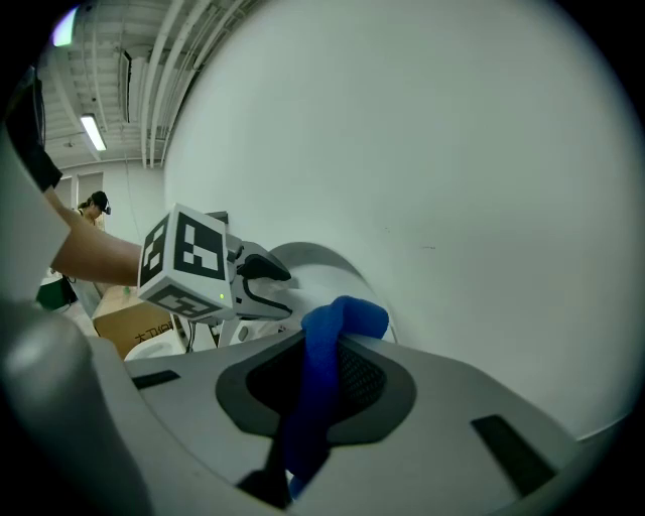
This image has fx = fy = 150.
Which lies at a shorter distance from the camera: pixel (x=290, y=188) or the cloth at (x=338, y=324)? -> The cloth at (x=338, y=324)
Estimate the extra distance from the camera to pixel (x=428, y=231) compared with pixel (x=377, y=353). -> 134 millimetres
Depth-wise, which is further back, pixel (x=297, y=226) or pixel (x=262, y=301)? -> Pixel (x=297, y=226)
Give me the range from the camera to pixel (x=377, y=283). -> 259 millimetres
Where along the depth axis is pixel (x=226, y=140), counting from the camera? -> 478 millimetres
